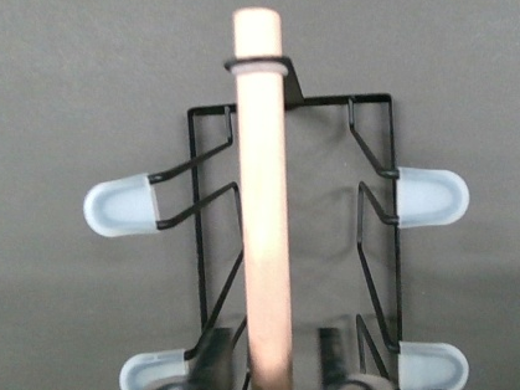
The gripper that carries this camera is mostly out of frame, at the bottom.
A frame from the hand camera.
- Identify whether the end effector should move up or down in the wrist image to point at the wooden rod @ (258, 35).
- Up.
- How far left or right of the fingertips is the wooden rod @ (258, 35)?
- 0.1 inches to the left.
